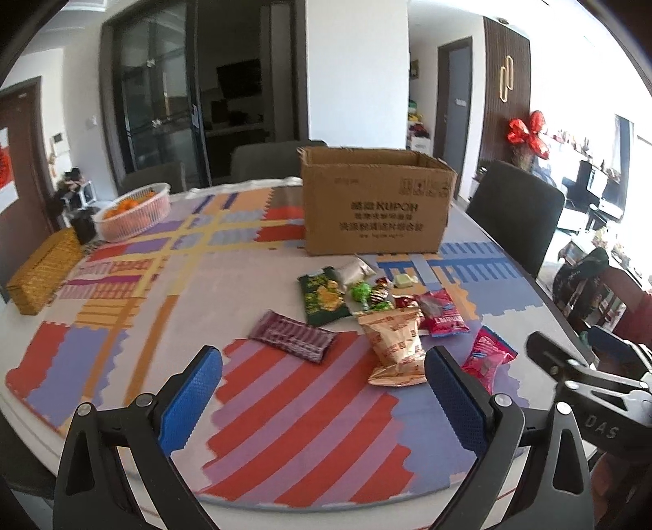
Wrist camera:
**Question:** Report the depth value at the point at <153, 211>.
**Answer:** Depth: 21.2in.

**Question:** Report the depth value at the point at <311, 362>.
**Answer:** Depth: 10.1in.

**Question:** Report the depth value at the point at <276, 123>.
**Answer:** Depth: 57.7in.

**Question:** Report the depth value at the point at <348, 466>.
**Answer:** Depth: 6.6in.

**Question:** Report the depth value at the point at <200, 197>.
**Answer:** Depth: 27.4in.

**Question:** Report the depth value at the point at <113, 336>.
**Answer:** Depth: 10.6in.

